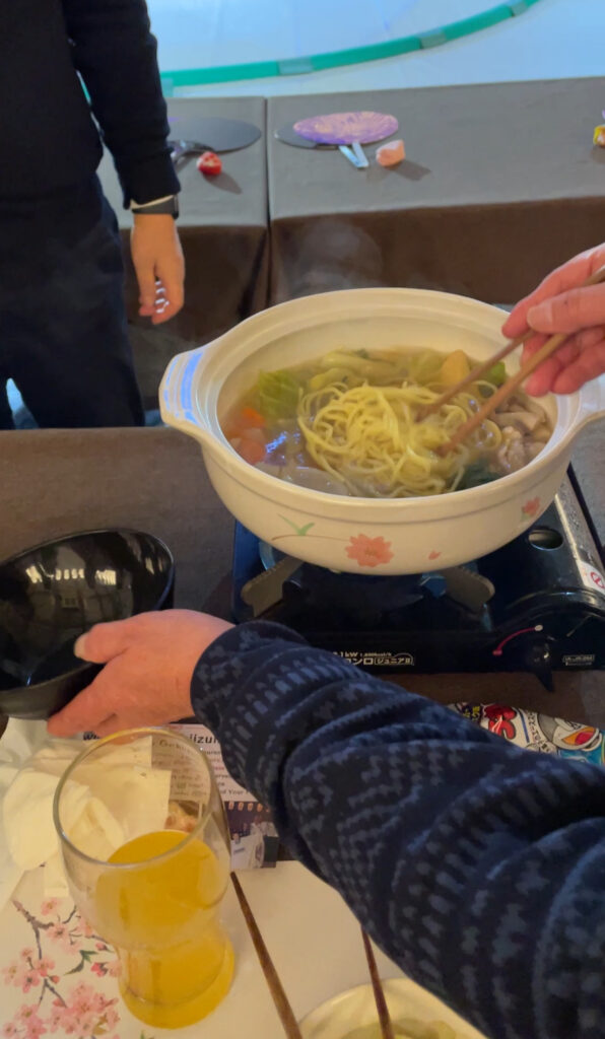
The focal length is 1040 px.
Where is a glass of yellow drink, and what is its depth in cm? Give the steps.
Position in the image: (152, 868)
Endpoints: (121, 733), (185, 1024)
Span in pixels = √((185 − 121)² + (1024 − 733)²) = 298 px
Actual span ≈ 14.7 cm
Distance = focal length × actual span ÷ span in pixels = 1040 × 14.7 ÷ 298 = 51.3 cm
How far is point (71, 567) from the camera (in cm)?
67.8
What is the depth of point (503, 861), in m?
0.438
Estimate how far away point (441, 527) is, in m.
0.571
